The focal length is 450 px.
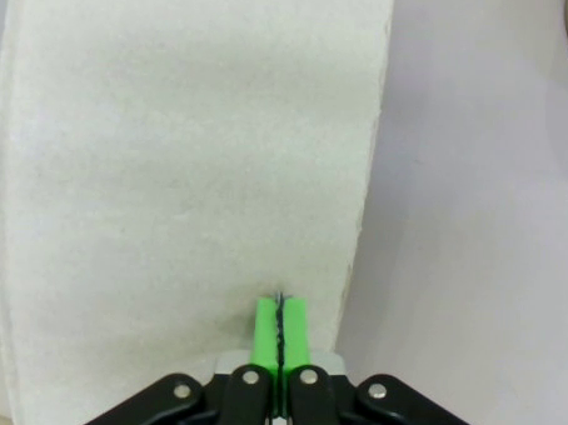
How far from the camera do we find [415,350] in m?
0.24

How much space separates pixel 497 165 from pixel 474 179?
16 millimetres

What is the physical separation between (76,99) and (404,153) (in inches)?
6.36

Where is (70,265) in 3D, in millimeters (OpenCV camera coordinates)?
(-61, 16, 118)

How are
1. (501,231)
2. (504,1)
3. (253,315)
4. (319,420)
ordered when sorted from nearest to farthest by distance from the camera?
(319,420) < (253,315) < (504,1) < (501,231)

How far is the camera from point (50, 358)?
4.93 inches

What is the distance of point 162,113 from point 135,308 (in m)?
0.06

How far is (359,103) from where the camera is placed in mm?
121

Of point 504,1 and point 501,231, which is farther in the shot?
point 501,231

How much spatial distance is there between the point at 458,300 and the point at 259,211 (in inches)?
6.49

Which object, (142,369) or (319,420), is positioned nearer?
(319,420)

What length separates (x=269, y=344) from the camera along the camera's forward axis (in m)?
0.12

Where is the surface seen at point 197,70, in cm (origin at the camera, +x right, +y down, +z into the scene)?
(-2.2, -3.7, 11.0)

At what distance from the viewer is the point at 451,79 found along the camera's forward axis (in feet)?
0.69

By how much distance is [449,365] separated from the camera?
24.9cm

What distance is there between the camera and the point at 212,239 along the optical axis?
12.3 centimetres

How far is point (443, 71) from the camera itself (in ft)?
0.69

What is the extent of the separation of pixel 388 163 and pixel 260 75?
0.400ft

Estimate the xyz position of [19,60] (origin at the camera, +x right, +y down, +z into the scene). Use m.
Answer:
(-0.072, -0.042, 0.102)

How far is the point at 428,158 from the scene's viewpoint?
0.22m

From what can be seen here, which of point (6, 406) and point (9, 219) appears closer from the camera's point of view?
point (9, 219)

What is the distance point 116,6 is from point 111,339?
0.10m

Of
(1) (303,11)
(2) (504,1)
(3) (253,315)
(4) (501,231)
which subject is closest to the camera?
(1) (303,11)
